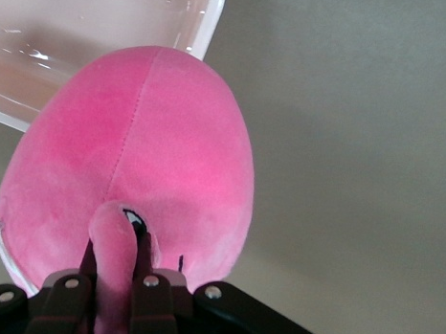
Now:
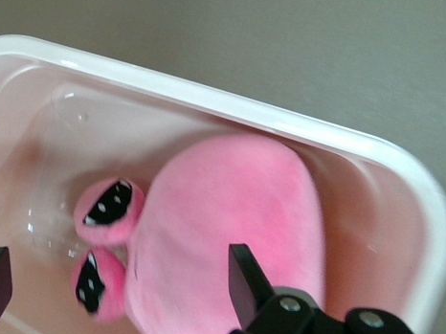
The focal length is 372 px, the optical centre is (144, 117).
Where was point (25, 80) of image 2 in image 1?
out of view
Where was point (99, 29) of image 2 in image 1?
out of view
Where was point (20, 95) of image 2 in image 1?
out of view
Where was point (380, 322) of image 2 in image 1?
on the gripper
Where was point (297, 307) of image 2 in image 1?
on the gripper
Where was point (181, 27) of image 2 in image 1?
out of view
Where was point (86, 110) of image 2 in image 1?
out of view
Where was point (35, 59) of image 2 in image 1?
out of view
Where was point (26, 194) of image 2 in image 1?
out of view
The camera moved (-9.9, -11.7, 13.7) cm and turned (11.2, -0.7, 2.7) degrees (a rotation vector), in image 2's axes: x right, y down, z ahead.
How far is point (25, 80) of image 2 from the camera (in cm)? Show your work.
In image 1: out of view, so can't triangulate
Estimated depth ≈ 31.1 cm
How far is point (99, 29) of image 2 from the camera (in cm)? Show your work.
In image 1: out of view, so can't triangulate
Estimated depth ≈ 37.5 cm
